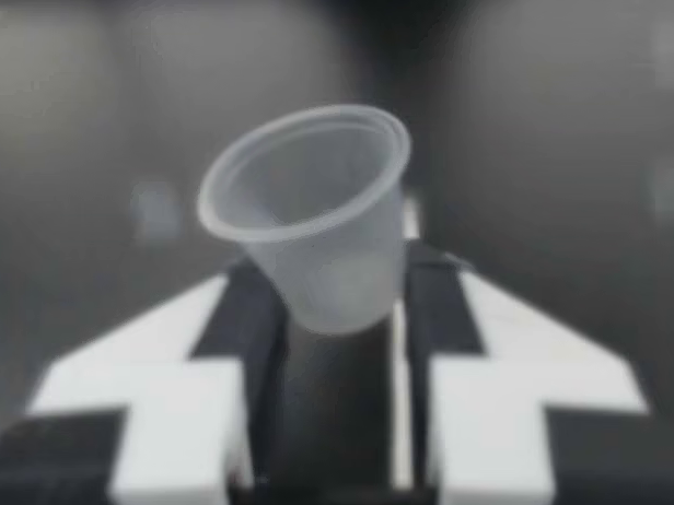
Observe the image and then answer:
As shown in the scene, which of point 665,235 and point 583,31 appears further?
point 583,31

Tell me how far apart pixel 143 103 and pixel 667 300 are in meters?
0.294

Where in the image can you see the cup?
(308,213)

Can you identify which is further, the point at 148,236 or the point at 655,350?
the point at 148,236

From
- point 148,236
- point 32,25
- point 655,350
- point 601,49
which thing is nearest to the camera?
point 655,350

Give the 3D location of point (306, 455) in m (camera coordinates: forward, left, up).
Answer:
(0.208, 0.009, -0.061)

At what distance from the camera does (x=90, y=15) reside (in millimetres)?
526

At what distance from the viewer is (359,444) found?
0.210 m

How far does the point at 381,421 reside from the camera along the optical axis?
216 mm

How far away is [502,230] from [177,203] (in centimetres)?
14.5

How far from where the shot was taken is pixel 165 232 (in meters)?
0.302

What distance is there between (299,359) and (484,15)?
0.315 m

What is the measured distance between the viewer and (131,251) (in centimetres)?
29.3

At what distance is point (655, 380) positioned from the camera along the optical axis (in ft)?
0.718

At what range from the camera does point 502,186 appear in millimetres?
307

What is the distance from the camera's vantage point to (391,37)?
44.4 centimetres

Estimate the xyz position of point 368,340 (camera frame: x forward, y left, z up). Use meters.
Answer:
(0.242, -0.011, -0.031)

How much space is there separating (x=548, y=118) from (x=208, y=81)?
0.197 metres
